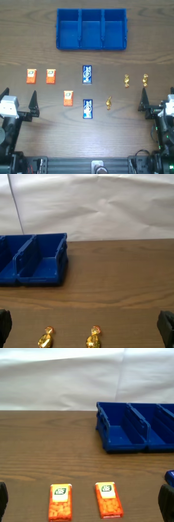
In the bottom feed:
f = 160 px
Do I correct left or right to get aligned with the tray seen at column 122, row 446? right
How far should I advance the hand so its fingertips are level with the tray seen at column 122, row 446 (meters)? 0.260
